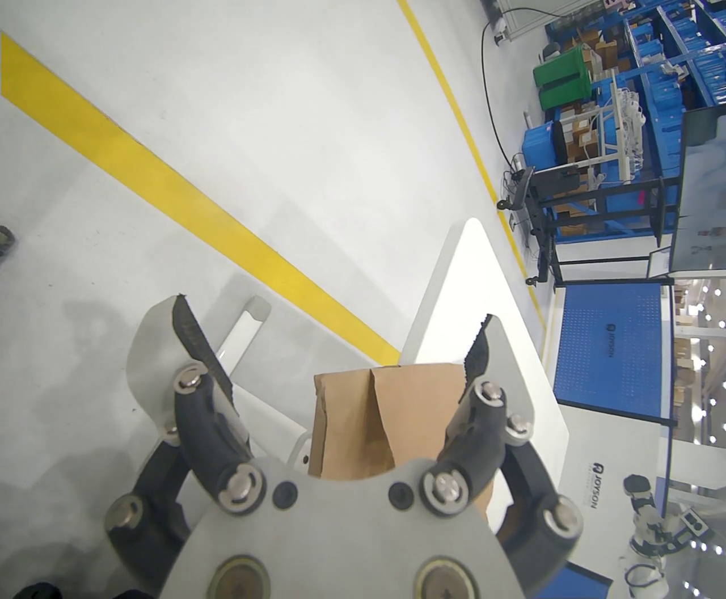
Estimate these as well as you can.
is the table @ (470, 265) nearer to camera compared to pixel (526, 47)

Yes

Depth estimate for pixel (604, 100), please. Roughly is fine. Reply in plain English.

In camera coordinates, pixel (604, 100) has a depth of 2.7 meters.

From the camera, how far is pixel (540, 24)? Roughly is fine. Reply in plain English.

The camera sees pixel (540, 24) at a depth of 1.9 meters.

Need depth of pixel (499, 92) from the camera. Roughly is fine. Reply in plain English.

Pixel (499, 92) is at a depth of 2.1 meters.

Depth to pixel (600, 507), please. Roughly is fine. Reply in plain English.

In this image, the depth of pixel (600, 507) is roughly 2.2 meters.

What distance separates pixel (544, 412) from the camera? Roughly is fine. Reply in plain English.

The depth of pixel (544, 412) is 0.6 meters.

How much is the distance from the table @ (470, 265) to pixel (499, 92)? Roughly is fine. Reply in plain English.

The estimated distance from pixel (499, 92) to the table @ (470, 265) is 2.7 meters.

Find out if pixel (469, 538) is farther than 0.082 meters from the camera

No

